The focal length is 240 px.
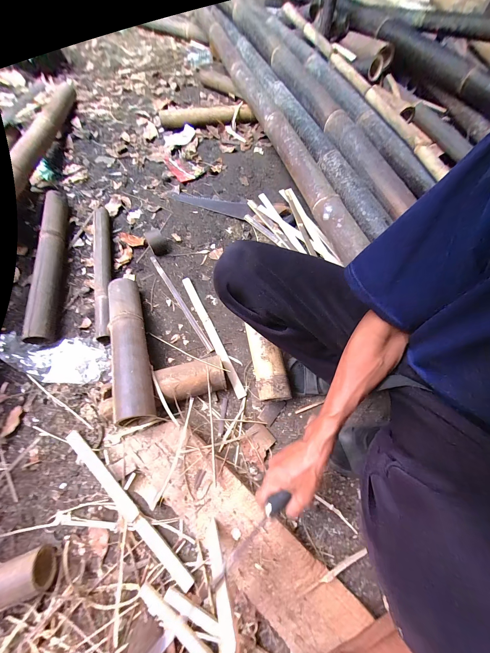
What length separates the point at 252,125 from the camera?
1120mm

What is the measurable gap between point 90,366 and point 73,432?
15.3 cm

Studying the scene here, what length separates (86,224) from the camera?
0.83 m

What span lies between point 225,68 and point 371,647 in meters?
1.93

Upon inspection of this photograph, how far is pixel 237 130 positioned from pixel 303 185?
0.64m

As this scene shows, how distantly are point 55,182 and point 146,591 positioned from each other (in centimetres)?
127.8

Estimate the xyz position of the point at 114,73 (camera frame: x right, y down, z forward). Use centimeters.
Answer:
(-75.4, -145.8, 137.5)

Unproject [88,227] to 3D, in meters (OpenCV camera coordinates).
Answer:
(-0.539, -0.340, 0.820)

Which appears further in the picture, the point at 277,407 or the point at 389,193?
the point at 389,193

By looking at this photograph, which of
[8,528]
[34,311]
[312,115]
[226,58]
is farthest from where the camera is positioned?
[226,58]

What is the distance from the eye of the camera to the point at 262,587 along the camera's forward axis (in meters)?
0.42

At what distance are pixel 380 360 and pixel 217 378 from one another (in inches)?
13.58

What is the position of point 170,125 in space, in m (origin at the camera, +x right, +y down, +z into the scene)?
(-0.342, -0.919, 1.093)

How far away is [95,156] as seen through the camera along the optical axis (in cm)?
100.1

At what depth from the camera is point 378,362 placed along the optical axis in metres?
0.35

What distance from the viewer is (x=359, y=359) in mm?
356

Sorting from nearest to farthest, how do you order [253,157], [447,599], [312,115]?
[447,599] → [312,115] → [253,157]

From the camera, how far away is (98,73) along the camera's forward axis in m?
1.34

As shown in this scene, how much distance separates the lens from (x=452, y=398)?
0.26m

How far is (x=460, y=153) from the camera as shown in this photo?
0.92 metres

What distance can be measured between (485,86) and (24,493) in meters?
1.81

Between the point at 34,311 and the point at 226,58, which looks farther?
the point at 226,58

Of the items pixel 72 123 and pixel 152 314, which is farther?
pixel 72 123
